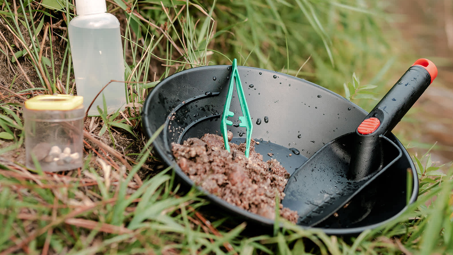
The real-world length of the black gold pan at (302,141) comes to approximately 27.0 centimeters.
The estimated width of the clear specimen vial at (54,132) is 4.6 centimeters.
From one end to the other, the gravel pile at (235,174) is roughly 12.1 centimeters.
The range from the camera to the clear specimen vial at (54,132) is 43.8 centimeters.
The green plastic tweezers at (244,107) measures 2.3 centimeters across.
